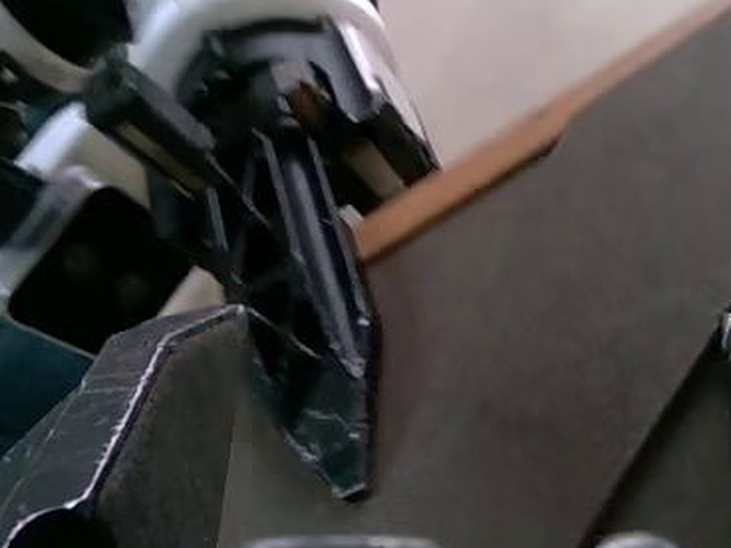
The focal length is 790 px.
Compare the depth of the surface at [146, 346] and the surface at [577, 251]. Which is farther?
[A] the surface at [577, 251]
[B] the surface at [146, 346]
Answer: A
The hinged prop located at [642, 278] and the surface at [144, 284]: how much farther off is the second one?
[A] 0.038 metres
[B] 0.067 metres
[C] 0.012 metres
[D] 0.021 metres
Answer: B
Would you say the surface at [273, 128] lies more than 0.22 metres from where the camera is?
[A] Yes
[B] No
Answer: B
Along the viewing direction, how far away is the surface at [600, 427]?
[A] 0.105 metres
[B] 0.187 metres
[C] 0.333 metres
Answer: A
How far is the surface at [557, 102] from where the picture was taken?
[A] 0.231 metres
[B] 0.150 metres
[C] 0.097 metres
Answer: B
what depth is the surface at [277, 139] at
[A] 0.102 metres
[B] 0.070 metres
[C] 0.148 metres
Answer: C
